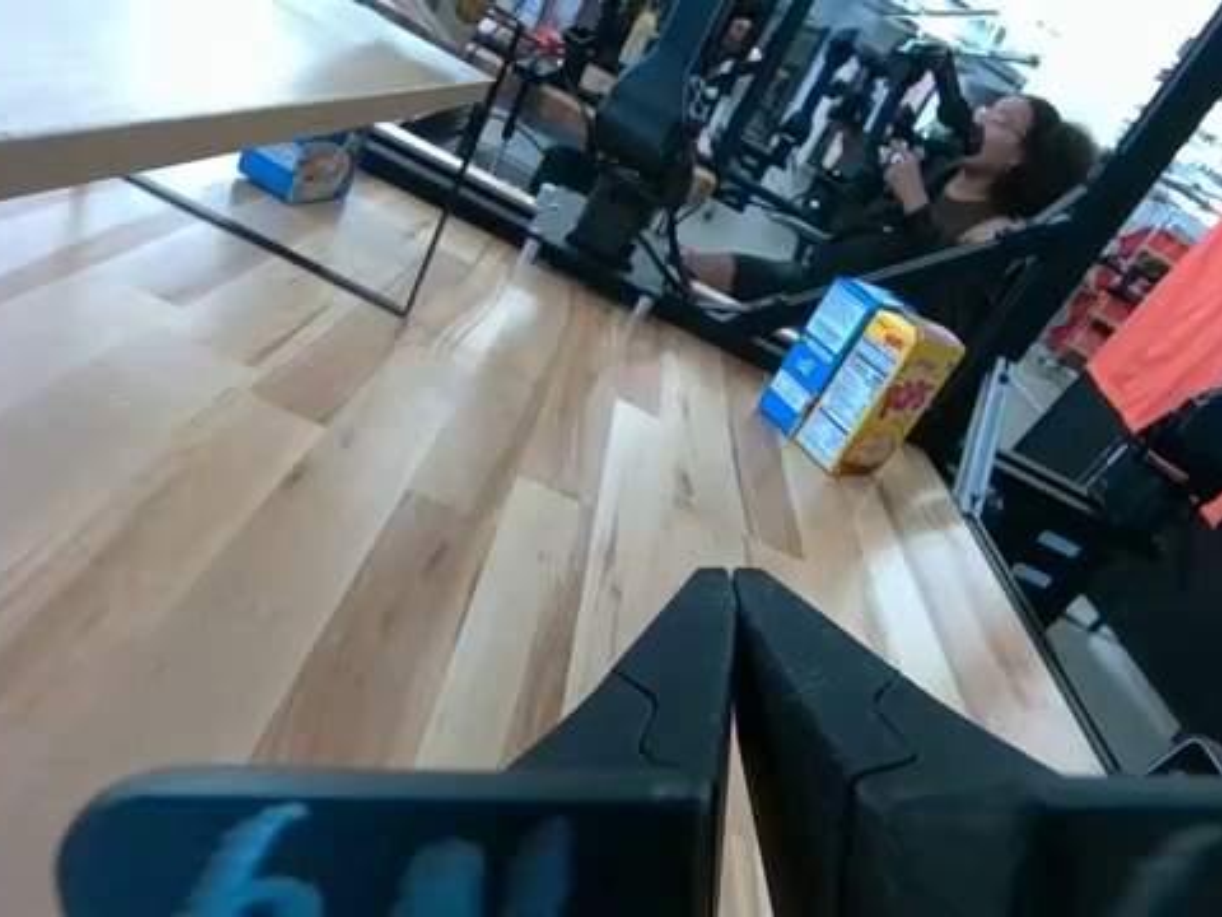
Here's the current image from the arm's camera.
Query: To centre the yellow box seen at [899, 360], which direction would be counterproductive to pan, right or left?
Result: Left.
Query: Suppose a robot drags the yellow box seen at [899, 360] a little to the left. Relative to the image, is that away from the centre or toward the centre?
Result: Toward the centre.
